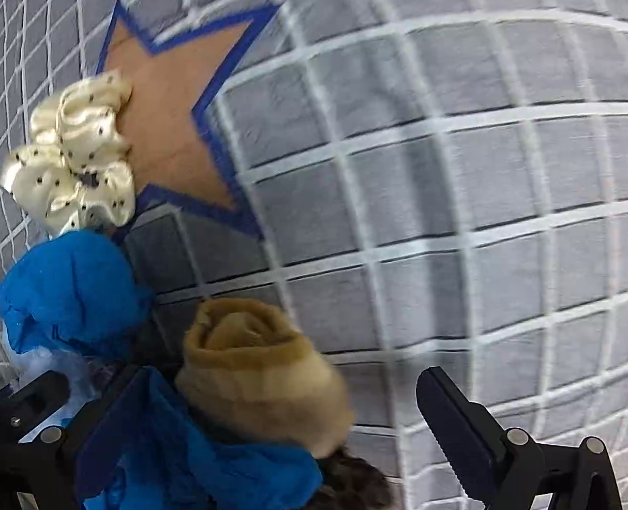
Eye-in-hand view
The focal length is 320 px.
I'd like to know the distance between the rolled tan sock at (x=264, y=372) and the brown star at (x=176, y=98). Give it in centimeters.
=> Approximately 13.4 centimeters
How far is the brown star at (x=176, y=98) from where the picture was taken? Give it in centimeters.
=> Approximately 13.5 centimeters
Tell me the distance from the viewpoint to the spot at (x=123, y=437). Give it in centimeters.
=> Approximately 7.3 centimeters
Determine whether the spot at (x=43, y=85) or the rolled tan sock at (x=264, y=372) is closer to the camera.
=> The rolled tan sock at (x=264, y=372)
Distance of the spot at (x=315, y=49) from the lens? Give it in centimeters.
=> Approximately 11.0 centimeters
Quick one: depth of the spot at (x=530, y=215)? Give it in centimeters.
=> Approximately 10.0 centimeters
